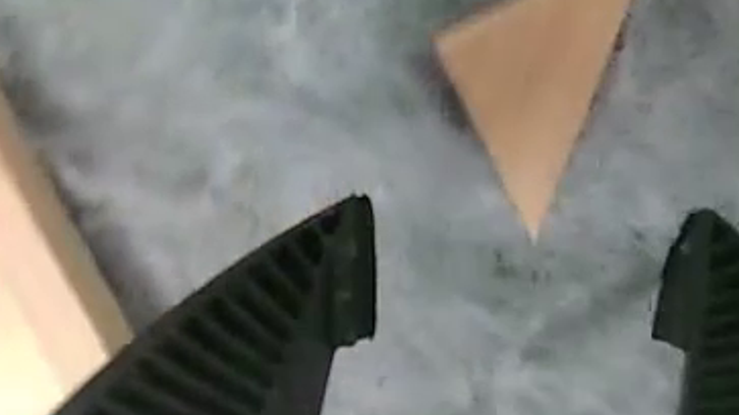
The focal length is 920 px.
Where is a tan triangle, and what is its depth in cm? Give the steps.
Position in the image: (542, 76)
Edge pixels: (446, 30), (595, 88)
Size in pixels = sqrt((595 - 446)^2 + (88 - 30)^2) = 160 px
Real size: about 2.4 cm
Distance = focal length * real size / size in pixels = 920 * 2.4 / 160 = 13.8 cm
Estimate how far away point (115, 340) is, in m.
0.151
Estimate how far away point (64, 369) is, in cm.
15.0
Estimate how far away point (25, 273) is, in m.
0.147
